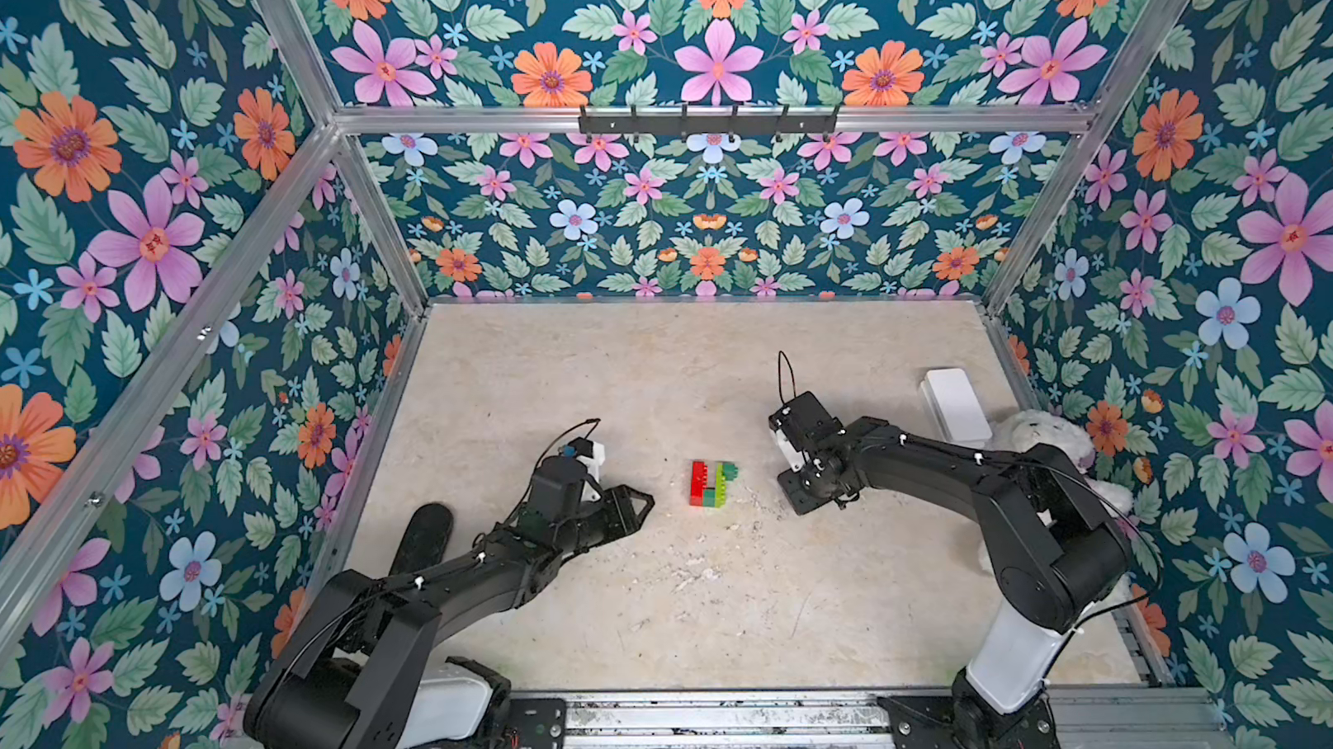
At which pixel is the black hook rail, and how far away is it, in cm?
(588, 124), 93.1 cm
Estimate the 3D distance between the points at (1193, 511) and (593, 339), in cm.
95.2
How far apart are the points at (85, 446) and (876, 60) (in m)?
1.050
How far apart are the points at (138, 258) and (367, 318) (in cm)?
46.6
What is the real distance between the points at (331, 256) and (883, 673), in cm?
103.4
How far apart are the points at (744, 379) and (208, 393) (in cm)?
78.3
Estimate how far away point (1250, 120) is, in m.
0.716
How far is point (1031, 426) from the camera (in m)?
0.913
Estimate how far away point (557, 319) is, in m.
1.205
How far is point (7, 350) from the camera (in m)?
0.513
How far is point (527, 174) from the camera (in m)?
1.032
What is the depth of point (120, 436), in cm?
57.3
